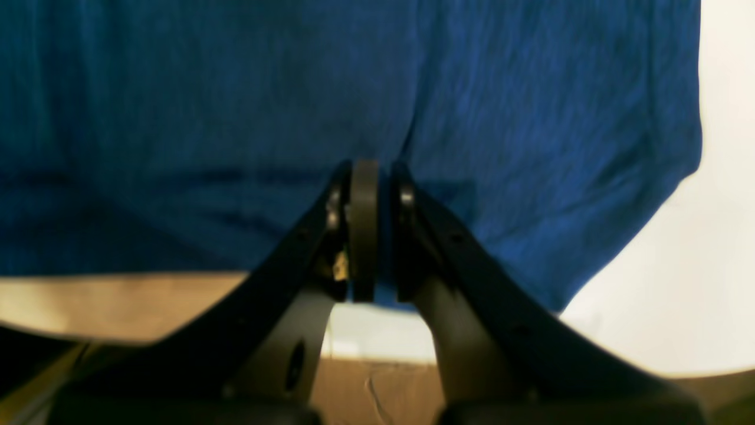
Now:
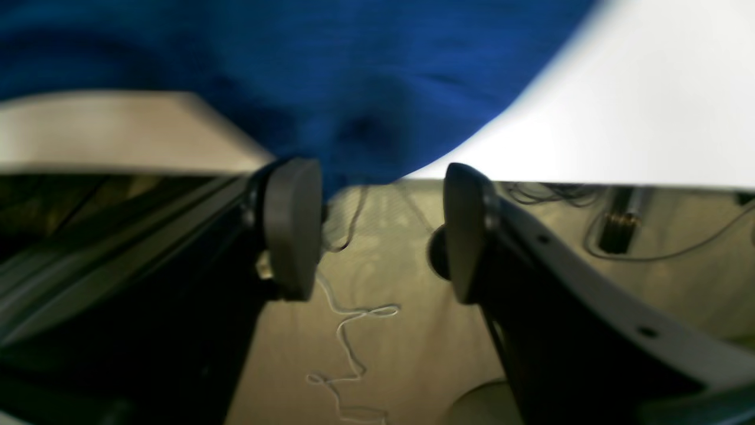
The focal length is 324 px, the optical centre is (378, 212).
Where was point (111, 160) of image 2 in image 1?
[139, 333]
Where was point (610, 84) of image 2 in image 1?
[650, 284]
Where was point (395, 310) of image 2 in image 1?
hidden
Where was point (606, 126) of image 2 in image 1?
[647, 322]
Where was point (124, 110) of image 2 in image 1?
[151, 294]
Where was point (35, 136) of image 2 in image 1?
[71, 311]
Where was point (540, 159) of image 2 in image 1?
hidden
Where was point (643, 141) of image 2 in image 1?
[692, 337]
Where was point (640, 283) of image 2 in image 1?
hidden
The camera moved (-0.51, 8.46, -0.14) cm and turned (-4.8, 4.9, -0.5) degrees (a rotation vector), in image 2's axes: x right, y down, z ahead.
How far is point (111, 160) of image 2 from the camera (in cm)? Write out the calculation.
In image 1: (139, 333)
Lens distortion: small
With the camera's turn undone = (139, 333) rotated by (4.8, -4.9, 0.5) degrees = (100, 308)
Parallax in y = 308 - 160 = 148 px
Pixels from centre = 308 - 212 = 96 px
Depth = (focal length × move down - pixels from centre × move ahead) / parallax = (324 × 8.46 - 96 × (-0.14)) / 148 = (2741.04 - (-13.44)) / 148 = 2754.48 / 148 = 18.6 cm
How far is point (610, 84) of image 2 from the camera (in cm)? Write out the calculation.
In image 1: (650, 284)
Lens distortion: small
With the camera's turn undone = (650, 284) rotated by (4.8, -4.9, 0.5) degrees = (602, 254)
Parallax in y = 254 - 84 = 170 px
Pixels from centre = 254 - 212 = 42 px
Depth = (focal length × move down - pixels from centre × move ahead) / parallax = (324 × 8.46 - 42 × (-0.14)) / 170 = (2741.04 - (-5.88)) / 170 = 2746.92 / 170 = 16.2 cm
